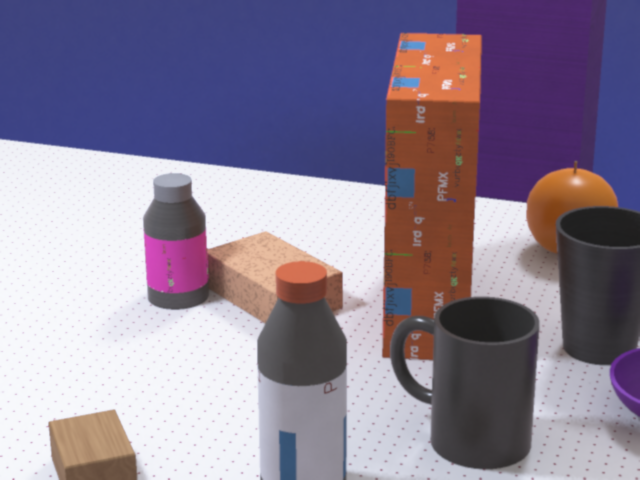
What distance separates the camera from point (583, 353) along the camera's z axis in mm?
1019

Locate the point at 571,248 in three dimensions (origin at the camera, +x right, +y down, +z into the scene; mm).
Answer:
(178, 6, 985)

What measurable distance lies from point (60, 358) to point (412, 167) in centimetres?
29.8

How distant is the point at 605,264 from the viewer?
3.198 feet

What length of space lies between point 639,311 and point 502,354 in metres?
0.185

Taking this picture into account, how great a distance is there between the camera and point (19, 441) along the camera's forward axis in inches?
36.51

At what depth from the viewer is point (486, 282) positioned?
45.08 inches

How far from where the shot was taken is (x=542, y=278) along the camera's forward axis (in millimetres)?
1152

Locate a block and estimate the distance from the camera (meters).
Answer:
(92,448), 0.865 meters

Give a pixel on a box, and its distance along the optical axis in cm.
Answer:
(429, 180), 96.7 cm

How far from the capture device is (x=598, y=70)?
7.952 feet

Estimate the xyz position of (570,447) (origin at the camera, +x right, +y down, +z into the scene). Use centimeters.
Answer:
(16.5, 13.7, 91.8)

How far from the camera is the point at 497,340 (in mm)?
926

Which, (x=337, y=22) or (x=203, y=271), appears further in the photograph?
(x=337, y=22)

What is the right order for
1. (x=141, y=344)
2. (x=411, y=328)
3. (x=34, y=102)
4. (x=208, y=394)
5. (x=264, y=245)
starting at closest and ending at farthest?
(x=411, y=328), (x=208, y=394), (x=141, y=344), (x=264, y=245), (x=34, y=102)

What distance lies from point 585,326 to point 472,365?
17.1 cm

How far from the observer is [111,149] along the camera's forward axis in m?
3.241

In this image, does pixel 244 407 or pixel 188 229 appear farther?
pixel 188 229

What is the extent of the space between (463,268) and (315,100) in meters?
2.600
